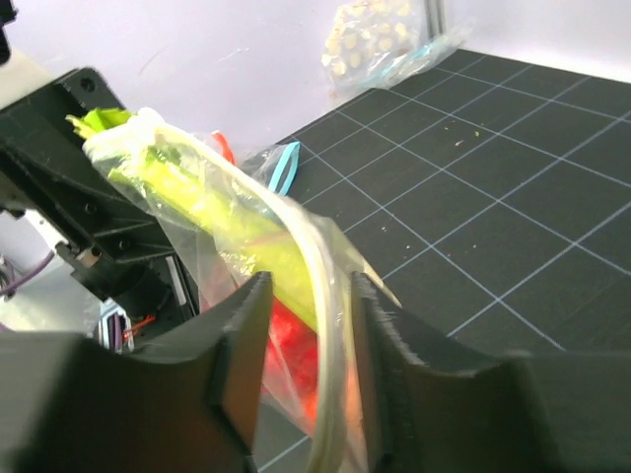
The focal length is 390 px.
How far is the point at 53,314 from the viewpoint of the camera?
0.61 meters

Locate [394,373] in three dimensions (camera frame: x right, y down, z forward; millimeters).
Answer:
(14, 24, 68)

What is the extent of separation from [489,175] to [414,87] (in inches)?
12.56

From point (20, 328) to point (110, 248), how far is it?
53.8 cm

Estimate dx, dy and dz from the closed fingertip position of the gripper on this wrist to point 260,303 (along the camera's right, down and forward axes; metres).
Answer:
(-0.014, 0.002, -0.032)

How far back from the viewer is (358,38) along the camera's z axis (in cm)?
74.7

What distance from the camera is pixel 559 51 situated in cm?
64.5

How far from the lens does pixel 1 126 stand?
18.3 centimetres

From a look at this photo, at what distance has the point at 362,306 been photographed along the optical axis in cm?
11.3

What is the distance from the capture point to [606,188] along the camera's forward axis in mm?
442

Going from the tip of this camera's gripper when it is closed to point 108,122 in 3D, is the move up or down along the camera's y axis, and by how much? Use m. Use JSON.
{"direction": "up", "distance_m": 0.078}

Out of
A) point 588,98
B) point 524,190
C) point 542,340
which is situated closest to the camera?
point 542,340

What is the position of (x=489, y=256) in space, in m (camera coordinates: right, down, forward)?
(0.193, 0.023, 0.430)

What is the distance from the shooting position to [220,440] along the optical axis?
7.4 cm

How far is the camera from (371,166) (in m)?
0.62

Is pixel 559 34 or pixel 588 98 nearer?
pixel 588 98

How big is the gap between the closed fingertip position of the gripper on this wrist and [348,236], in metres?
0.38

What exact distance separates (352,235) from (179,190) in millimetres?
364

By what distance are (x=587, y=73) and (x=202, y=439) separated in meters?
0.76

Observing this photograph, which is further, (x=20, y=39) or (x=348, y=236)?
(x=20, y=39)

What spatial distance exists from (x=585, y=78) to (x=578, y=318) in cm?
44.6

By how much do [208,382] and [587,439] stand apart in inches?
2.11

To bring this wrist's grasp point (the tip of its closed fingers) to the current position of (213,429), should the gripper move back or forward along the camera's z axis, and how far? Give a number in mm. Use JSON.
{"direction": "back", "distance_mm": 81}

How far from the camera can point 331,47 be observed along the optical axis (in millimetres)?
754

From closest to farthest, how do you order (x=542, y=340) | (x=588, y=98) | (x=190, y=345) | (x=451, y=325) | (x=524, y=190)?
1. (x=190, y=345)
2. (x=542, y=340)
3. (x=451, y=325)
4. (x=524, y=190)
5. (x=588, y=98)

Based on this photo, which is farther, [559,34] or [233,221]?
[559,34]

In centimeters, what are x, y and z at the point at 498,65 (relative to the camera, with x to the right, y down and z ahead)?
(33.7, -31.7, 71.0)
